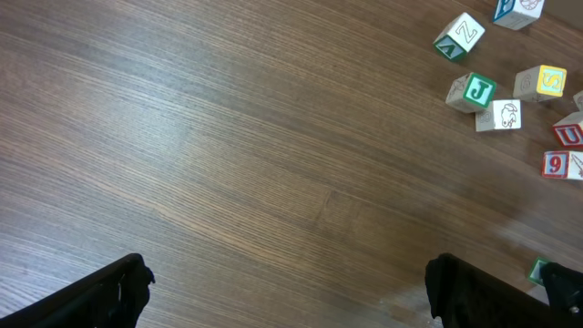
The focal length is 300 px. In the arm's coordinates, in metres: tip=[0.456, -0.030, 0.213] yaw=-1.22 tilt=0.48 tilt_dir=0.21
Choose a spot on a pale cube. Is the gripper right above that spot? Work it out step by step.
Pale cube: at (501, 117)
Going straight down, the gripper lands at: (276, 199)
Error right in the picture: about 0.235 m
Error up in the picture: about 0.089 m
Picture right, in the arm's axes = (cos(yaw), sin(yaw)) = (cos(-1.22), sin(-1.22)) = (0.344, -0.939)
Picture up, in the arm's axes = (-sin(yaw), cos(yaw)) = (0.939, 0.344)
Move = error right * picture right + error up * picture up = 0.235 * (0.344, -0.939) + 0.089 * (0.939, 0.344) = (0.164, -0.190) m
Goal = tip + move = (0.456, -0.030) + (0.164, -0.190) = (0.620, -0.220) m
Length of the move = sqrt(0.164^2 + (-0.190)^2) = 0.251 m
Lined up (within 0.02 m)? 0.251 >= 0.02, so no
